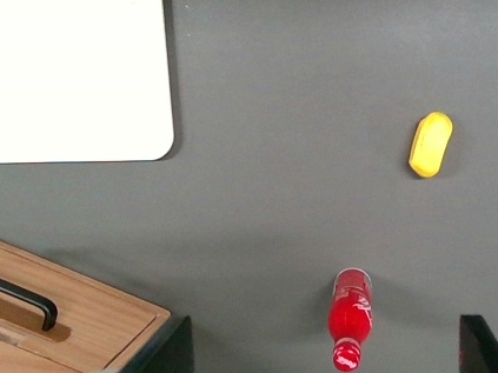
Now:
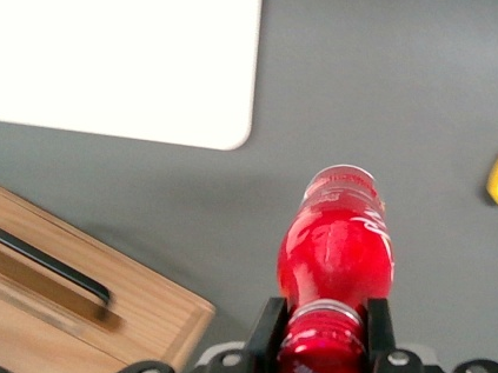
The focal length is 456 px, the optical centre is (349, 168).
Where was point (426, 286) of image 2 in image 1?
[371, 267]
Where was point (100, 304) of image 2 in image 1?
[43, 315]
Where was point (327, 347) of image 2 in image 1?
moved
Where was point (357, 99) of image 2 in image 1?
[269, 94]
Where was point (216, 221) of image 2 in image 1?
[160, 230]
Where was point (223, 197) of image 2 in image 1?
[162, 206]
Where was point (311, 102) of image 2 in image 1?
[228, 104]
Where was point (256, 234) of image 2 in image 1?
[199, 238]
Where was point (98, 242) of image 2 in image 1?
[56, 265]
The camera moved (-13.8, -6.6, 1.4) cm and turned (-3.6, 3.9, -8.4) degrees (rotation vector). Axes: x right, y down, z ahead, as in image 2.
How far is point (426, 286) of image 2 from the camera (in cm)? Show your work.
Same point in image 1: (371, 267)
Lens distortion: small
Without the rotation = (371, 267) rotated by (3.6, -3.9, 8.4) degrees = (328, 237)
Shift in x = 328 - 426 = -98 px
Pixels from centre = 328 - 349 = -21 px
Depth = (focal length * move right - pixels from centre * move ahead) / shift = (456 * (-13.8) - (-21) * 1.4) / (-98) = (-6292.8 - (-29.4)) / (-98) = -6263.4 / (-98) = 63.9 cm
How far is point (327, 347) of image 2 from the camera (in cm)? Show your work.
Same point in image 1: it moved, so can't triangulate
Depth: about 12.7 cm
